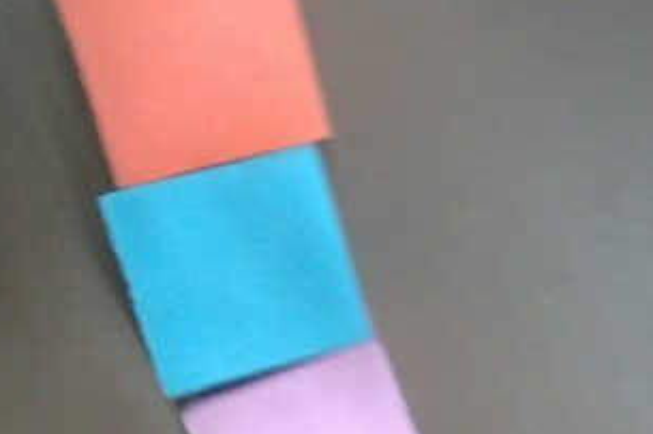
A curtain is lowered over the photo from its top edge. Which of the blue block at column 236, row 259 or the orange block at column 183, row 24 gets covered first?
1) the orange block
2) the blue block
1
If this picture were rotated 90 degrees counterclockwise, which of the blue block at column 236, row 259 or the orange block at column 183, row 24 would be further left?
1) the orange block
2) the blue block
1
